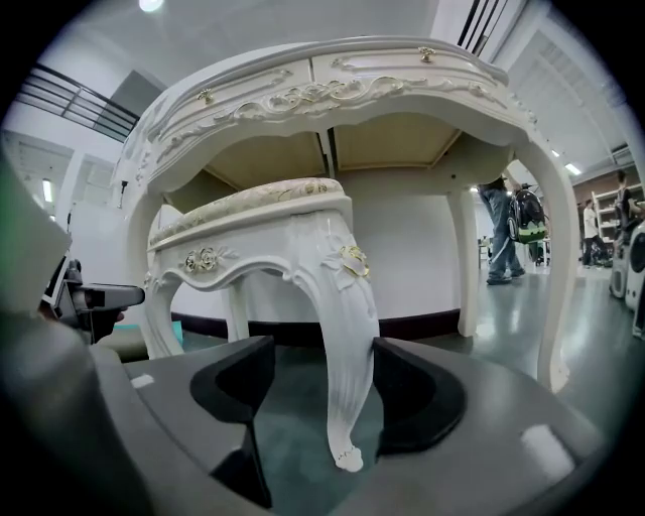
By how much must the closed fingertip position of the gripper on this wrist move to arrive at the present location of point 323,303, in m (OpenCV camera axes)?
(0.007, -0.021, 0.005)

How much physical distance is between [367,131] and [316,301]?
0.373m

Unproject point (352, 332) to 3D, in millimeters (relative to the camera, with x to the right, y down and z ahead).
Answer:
(21, 50, 101)

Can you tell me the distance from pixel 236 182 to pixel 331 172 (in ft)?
0.993

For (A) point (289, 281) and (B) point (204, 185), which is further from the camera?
(B) point (204, 185)

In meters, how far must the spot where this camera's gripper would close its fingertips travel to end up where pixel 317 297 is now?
0.027

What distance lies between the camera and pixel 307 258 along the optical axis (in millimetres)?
121

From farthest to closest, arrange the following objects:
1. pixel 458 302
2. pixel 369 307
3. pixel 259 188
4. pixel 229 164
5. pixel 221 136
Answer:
pixel 458 302
pixel 229 164
pixel 221 136
pixel 259 188
pixel 369 307

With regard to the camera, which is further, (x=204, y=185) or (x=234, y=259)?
(x=204, y=185)

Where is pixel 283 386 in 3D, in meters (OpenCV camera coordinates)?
(-0.110, 0.356, 0.354)

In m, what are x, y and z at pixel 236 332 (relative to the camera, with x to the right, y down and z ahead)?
(-0.255, 0.209, 0.392)

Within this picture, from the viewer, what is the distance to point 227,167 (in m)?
0.337

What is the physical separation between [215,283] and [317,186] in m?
0.152

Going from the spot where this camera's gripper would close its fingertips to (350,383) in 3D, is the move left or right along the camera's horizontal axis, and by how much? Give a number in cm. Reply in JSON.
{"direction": "right", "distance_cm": 2.9}

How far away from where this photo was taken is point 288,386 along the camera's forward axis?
0.354m

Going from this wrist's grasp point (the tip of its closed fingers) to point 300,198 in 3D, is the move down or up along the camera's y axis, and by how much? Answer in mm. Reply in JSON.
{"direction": "up", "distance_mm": 108}

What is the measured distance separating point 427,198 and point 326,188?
542mm

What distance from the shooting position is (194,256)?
15.8 cm

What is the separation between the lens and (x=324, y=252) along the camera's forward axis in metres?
0.116

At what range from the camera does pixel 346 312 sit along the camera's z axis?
104 mm

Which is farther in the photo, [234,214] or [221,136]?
[221,136]

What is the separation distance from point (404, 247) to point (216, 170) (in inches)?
25.24

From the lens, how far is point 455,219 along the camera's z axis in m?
0.429

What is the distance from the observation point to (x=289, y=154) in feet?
1.115

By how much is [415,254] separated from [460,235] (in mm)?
176

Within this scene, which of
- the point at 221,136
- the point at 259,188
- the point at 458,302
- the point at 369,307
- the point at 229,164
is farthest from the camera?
the point at 458,302

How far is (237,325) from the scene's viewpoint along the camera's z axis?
39.0 cm
